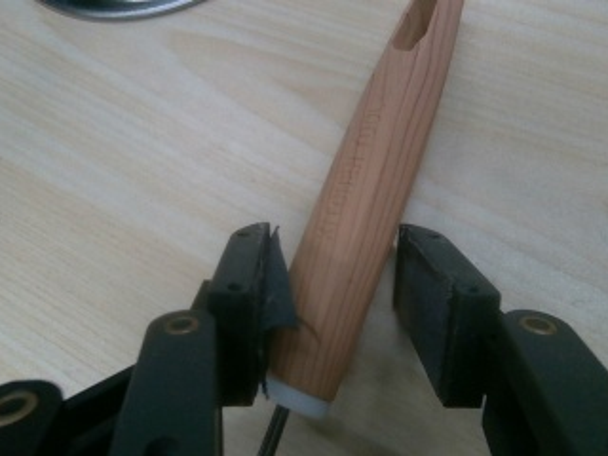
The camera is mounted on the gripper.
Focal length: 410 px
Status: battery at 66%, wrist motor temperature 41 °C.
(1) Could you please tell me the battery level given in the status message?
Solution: 66%
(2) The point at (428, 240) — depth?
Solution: The distance between the camera and the point at (428, 240) comes out to 0.090 metres.
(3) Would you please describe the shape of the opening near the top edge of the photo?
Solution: It is a long, narrow slot.
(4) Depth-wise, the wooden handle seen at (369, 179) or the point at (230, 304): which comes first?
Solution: Of the wooden handle seen at (369, 179) and the point at (230, 304), the camera is closer to the point at (230, 304).
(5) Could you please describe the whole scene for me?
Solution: A dark gripper has its two jaws on either side of a reddish-brown wooden handle with a pale end cap and a thin dark rod coming out of it. The handle lies over a light wood-look surface. Part of a shiny, curved metallic object is visible at the top left.
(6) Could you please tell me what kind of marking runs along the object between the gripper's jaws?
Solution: Lengthwise wood grain lines
